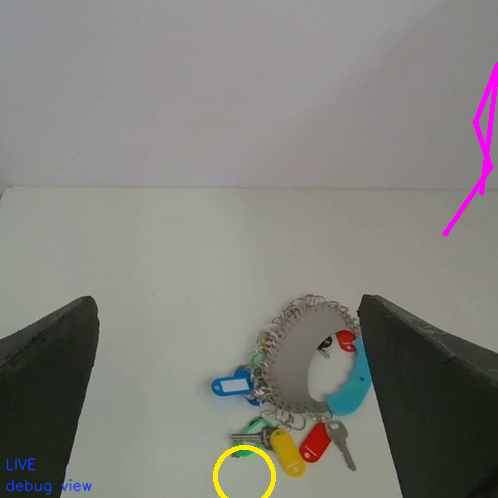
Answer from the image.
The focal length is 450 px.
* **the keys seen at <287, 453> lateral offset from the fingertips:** right: 5.5cm
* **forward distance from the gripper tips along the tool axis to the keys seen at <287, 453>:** 4.6cm
